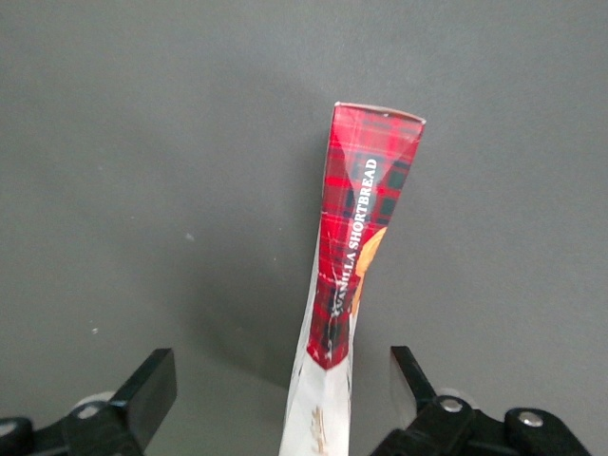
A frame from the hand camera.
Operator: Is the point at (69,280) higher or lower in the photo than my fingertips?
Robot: Higher.
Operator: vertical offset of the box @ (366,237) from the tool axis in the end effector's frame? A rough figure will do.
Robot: Up 5 centimetres.
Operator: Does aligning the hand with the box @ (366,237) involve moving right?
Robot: Yes.
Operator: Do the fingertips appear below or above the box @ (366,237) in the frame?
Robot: Below.
